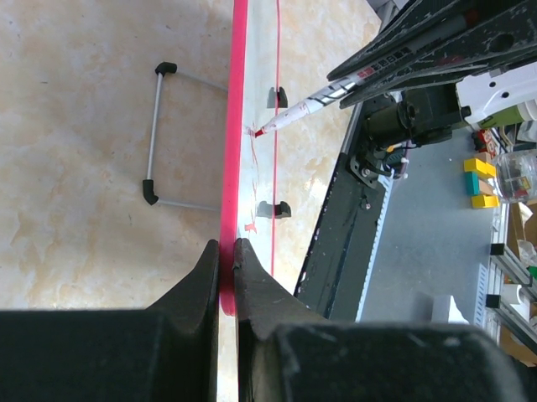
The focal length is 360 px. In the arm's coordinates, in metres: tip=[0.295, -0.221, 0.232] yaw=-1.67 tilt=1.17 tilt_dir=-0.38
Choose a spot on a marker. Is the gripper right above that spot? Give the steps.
Marker: pixel (456, 24)
Spot straight below the gripper: (100, 266)
Error right in the picture ≈ 0.086 m
Error up in the picture ≈ 0.103 m
Picture right, in the arm's axes = (cos(yaw), sin(yaw)) = (cos(-1.67), sin(-1.67)) = (-0.099, -0.995)
Picture up, in the arm's axes = (-sin(yaw), cos(yaw)) = (0.995, -0.099)
Move = error right × picture right + error up × picture up = 0.086 × (-0.099, -0.995) + 0.103 × (0.995, -0.099) = (0.094, -0.096) m
Goal = tip + move = (0.295, -0.221) + (0.094, -0.096) = (0.389, -0.317) m
Distance to move = √(0.094² + (-0.096)²) = 0.134 m
Lined up (within 0.02 m)? 0.134 ≥ 0.02, so no
